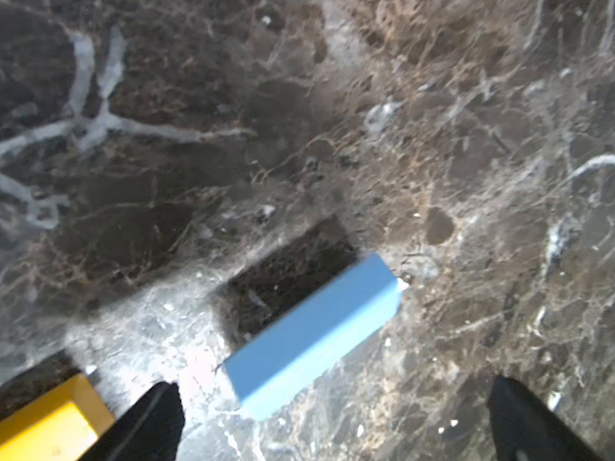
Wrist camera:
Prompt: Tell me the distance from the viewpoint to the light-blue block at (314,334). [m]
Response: roughly 0.117 meters

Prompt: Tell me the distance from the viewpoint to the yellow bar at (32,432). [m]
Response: roughly 0.099 meters

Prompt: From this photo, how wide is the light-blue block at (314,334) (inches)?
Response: roughly 0.8 inches

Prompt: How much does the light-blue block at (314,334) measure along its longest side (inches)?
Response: roughly 2.3 inches

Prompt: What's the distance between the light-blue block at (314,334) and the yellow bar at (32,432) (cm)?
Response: roughly 7.7 centimeters

